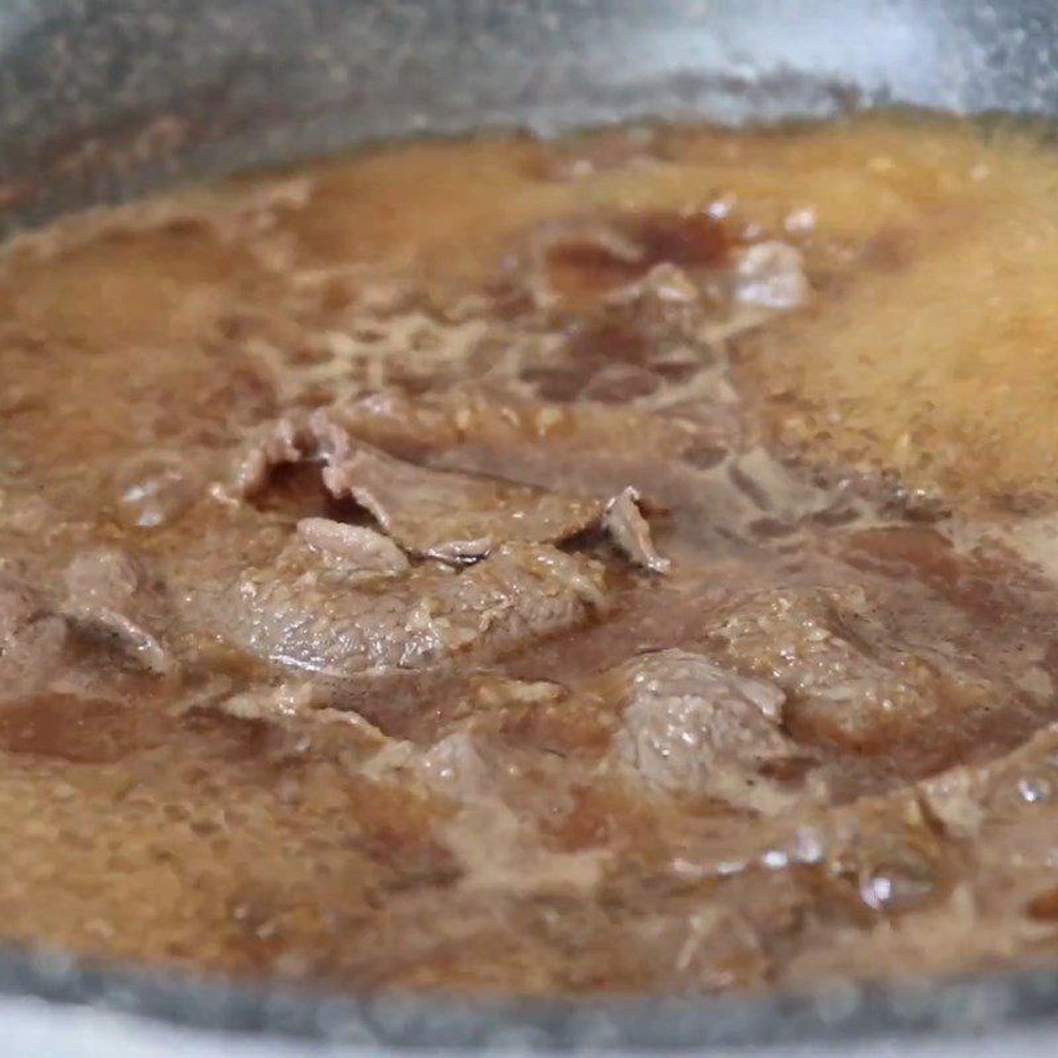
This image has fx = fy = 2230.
<question>Can you estimate how far the browned meat at column 398, row 609 is from the sliced beef piece at column 437, row 499?</question>
<answer>I'd say 33 millimetres.</answer>
<question>Checking: how far is pixel column 434, row 593 from my camera right now?</question>
<answer>Roughly 363 millimetres.</answer>
<question>closer one? pixel column 441, row 386 / pixel column 111, row 770</question>
<answer>It's pixel column 111, row 770.</answer>
<question>What's the depth to the sliced beef piece at column 437, row 499?</question>
<answer>385 millimetres.</answer>
<question>Give the depth of the browned meat at column 398, row 609 relative to the camera.</question>
<answer>It's about 359 millimetres away.</answer>
<question>How far does the camera sit from pixel column 386, row 591?</question>
<answer>Close to 363 millimetres.</answer>
